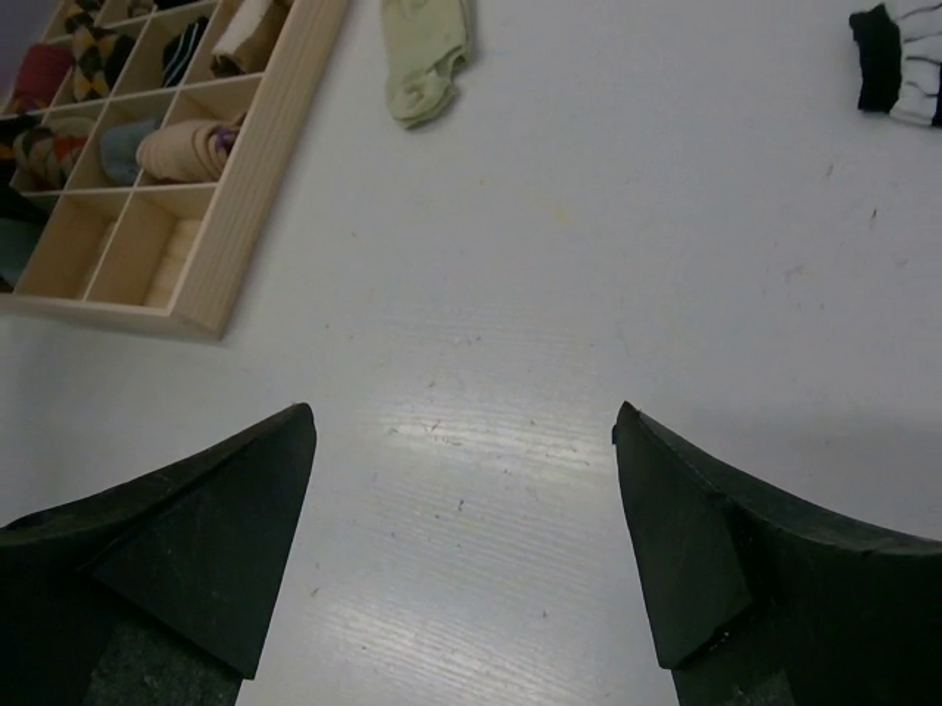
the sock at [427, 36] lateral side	left
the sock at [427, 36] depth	47 cm
